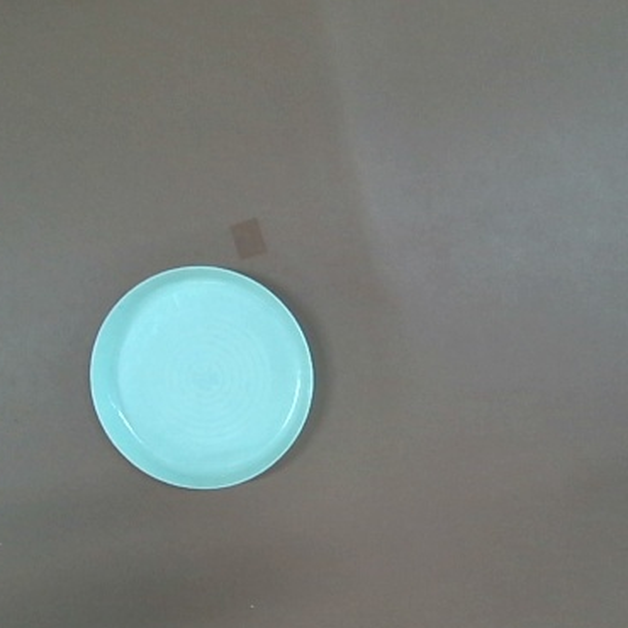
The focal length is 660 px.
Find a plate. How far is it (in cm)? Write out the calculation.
Position in the image: (202, 370)
Endpoints: (90, 377), (313, 377)
Size in pixels = 313 - 90 = 223 px
True size ≈ 18.7 cm
Distance from the camera = focal length * true size / size in pixels = 660 * 18.7 / 223 = 55.3 cm
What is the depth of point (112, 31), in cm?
52.8
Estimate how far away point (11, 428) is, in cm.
56.4
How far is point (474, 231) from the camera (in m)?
0.55
